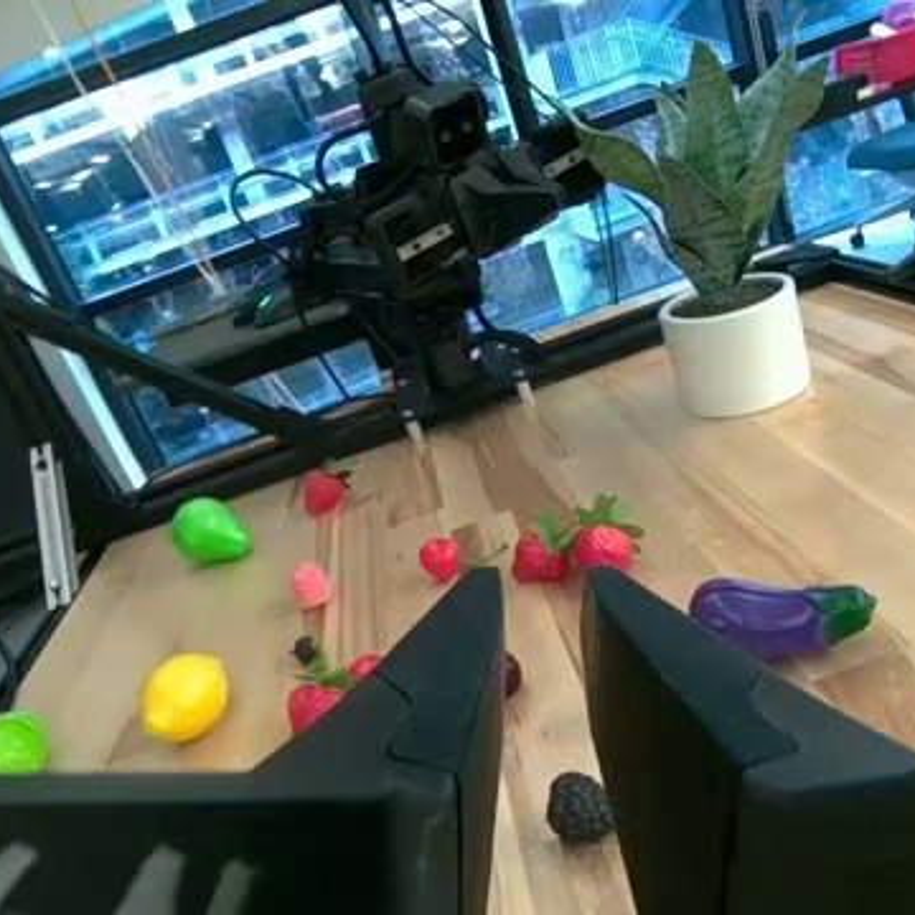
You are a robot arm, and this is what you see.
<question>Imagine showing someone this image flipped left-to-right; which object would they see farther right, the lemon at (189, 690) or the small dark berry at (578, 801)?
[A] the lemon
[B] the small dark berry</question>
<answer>A</answer>
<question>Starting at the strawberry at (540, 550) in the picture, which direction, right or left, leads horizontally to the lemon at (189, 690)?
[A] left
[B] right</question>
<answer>A</answer>
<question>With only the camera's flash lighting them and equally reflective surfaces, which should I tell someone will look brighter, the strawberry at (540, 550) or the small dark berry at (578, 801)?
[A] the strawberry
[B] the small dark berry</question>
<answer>B</answer>
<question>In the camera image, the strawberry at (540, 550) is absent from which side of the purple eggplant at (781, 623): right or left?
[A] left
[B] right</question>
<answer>B</answer>
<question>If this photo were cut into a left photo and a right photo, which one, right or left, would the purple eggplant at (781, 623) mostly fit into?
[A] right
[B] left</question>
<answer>A</answer>
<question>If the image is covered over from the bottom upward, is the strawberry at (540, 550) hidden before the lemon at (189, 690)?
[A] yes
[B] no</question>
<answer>B</answer>
